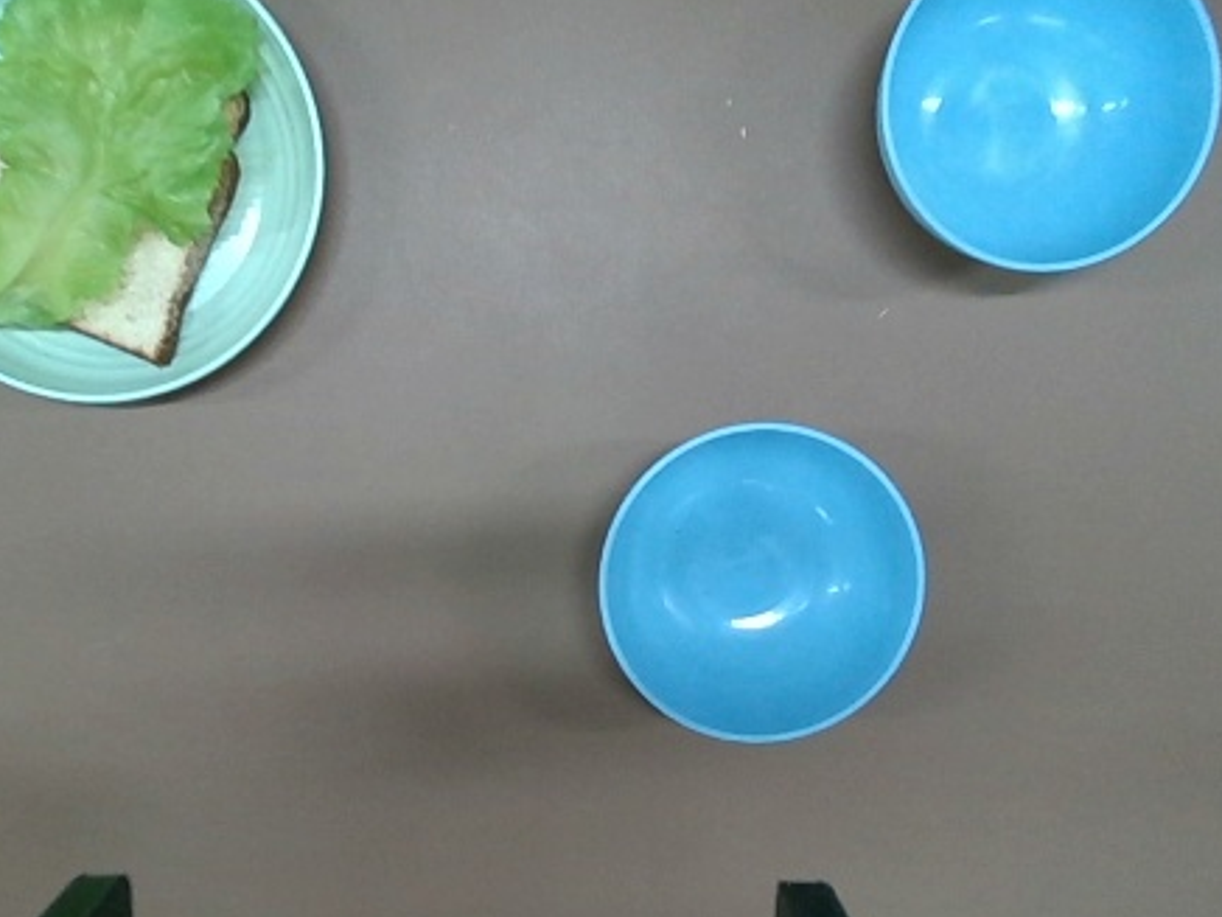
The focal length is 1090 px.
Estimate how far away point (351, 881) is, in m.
0.521
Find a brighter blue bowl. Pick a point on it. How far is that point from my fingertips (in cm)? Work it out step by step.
Where the fingertips would meet: at (459, 905), depth ≈ 16.4 cm
Brighter blue bowl: at (1052, 88), depth ≈ 45.9 cm
Forward = object depth − fingertip depth = 45.9 − 16.4 = 29.5 cm
Right of the fingertips ≈ 23.4 cm
Down from the fingertips ≈ -23.5 cm
Distance = √(forward² + right² + down²) = √(29.5² + 23.4² + (-23.5)²) = 44.4 cm
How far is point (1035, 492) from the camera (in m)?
0.495
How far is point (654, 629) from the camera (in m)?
0.482
